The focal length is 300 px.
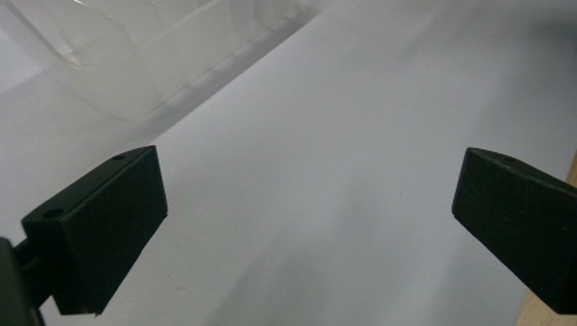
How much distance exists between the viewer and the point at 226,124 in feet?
0.668

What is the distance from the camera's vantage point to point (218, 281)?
140 millimetres

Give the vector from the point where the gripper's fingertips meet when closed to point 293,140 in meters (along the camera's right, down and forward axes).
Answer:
(-0.007, -0.017, 0.081)

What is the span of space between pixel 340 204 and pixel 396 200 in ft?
0.103

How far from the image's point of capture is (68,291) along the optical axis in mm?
61

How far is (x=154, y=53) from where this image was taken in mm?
187

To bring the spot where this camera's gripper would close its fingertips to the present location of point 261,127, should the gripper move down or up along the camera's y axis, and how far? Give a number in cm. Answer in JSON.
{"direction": "up", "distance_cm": 2.7}

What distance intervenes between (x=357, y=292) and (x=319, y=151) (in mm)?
86

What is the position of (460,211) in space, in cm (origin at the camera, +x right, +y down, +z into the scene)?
(5.1, 1.4, 8.8)

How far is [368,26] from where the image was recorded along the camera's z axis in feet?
0.904

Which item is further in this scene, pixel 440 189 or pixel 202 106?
pixel 202 106

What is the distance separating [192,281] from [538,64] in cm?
29.5

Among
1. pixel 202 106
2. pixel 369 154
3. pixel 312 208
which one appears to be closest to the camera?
pixel 312 208

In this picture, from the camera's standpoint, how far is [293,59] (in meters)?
0.247

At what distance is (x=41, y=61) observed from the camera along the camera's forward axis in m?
0.208

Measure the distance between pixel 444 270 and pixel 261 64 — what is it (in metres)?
0.194

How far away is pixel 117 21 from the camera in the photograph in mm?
170

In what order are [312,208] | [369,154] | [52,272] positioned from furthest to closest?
[369,154]
[312,208]
[52,272]

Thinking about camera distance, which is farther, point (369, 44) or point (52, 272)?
point (369, 44)

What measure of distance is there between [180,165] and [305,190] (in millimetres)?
80

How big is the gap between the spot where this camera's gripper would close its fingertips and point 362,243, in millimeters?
61

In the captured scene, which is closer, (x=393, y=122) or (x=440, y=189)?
(x=440, y=189)

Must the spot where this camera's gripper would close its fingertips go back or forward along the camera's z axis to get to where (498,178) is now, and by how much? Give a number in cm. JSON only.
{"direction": "back", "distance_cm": 3.8}

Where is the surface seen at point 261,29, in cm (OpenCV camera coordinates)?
(-2.4, -12.2, 26.7)

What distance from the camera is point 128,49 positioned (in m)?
0.174

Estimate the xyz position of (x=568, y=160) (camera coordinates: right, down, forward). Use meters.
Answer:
(0.169, -0.001, 0.178)

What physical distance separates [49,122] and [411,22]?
31.4 centimetres
